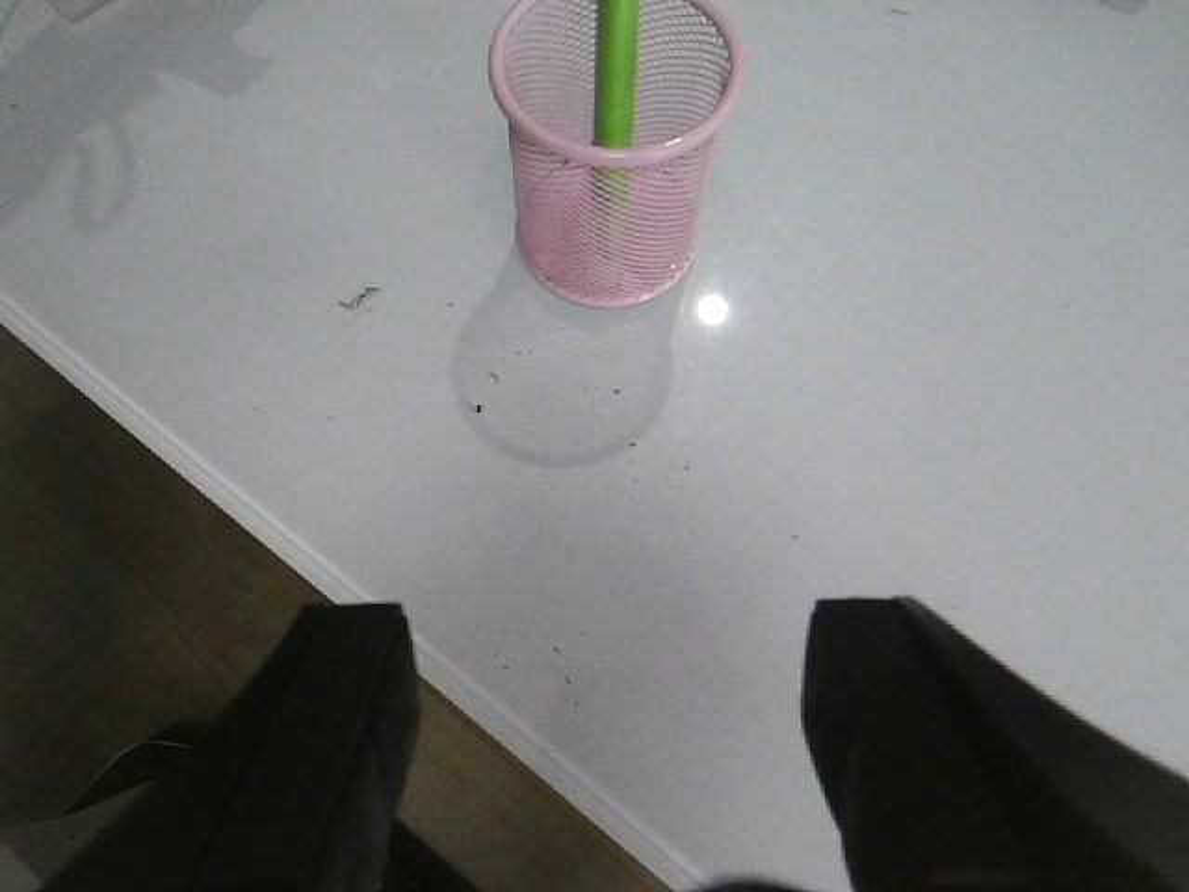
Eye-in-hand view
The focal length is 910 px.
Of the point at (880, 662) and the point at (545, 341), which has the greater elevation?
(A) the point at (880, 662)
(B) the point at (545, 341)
(A)
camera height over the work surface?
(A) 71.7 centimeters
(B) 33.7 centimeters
(B)
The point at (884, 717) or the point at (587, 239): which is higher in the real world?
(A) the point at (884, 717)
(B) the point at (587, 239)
(A)
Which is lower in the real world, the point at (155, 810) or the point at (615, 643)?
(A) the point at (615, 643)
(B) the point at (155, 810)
(A)
